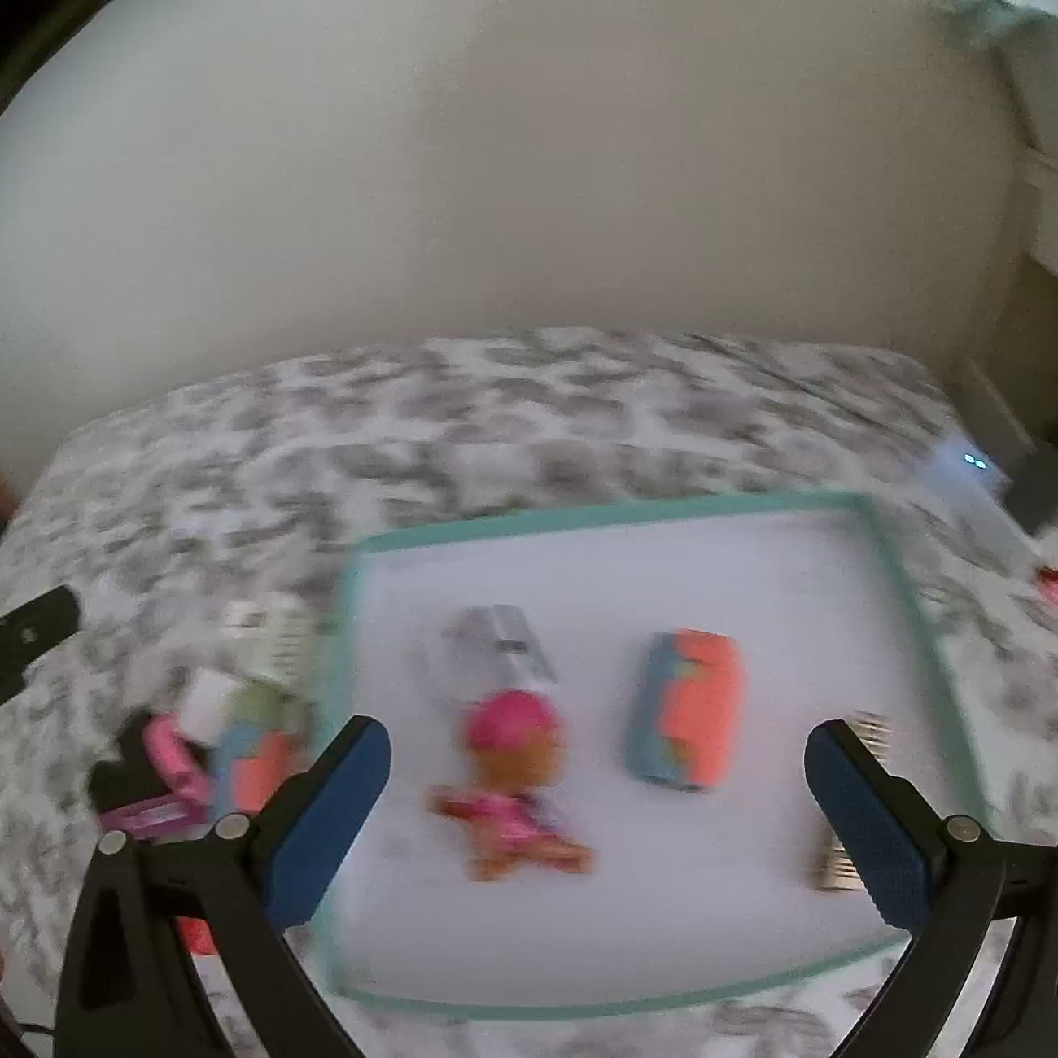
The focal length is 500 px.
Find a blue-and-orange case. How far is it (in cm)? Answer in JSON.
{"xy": [687, 709], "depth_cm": 20.6}
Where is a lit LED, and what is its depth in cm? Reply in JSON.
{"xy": [968, 459], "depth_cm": 28.4}
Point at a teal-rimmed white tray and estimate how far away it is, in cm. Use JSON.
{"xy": [601, 518], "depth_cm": 26.7}
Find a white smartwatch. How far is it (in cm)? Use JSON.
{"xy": [504, 644], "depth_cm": 21.4}
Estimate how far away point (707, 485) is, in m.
0.301
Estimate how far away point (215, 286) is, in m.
0.395
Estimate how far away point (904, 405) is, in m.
0.363
